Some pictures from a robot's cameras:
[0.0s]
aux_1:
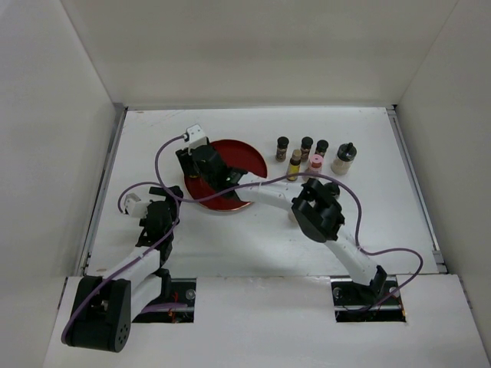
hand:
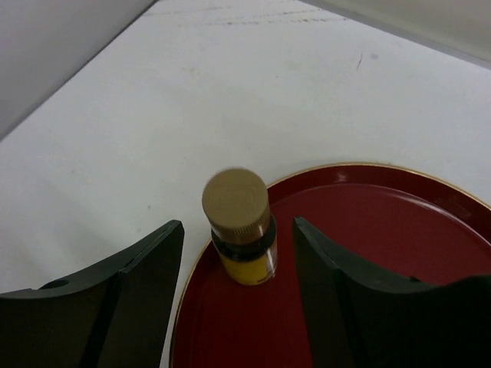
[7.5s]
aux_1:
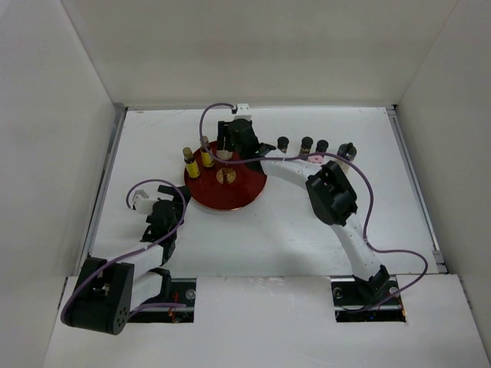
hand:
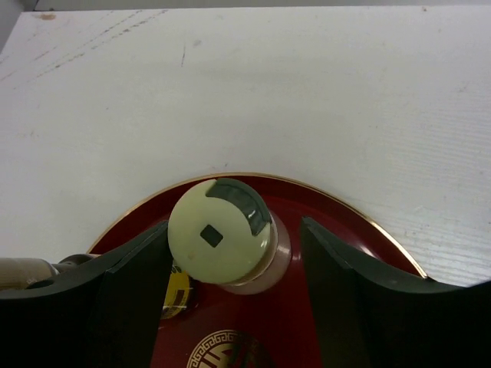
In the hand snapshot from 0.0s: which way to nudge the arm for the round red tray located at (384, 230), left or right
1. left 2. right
2. right
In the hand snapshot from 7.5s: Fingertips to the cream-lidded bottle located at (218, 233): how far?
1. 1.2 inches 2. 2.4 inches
1. 1.2 inches
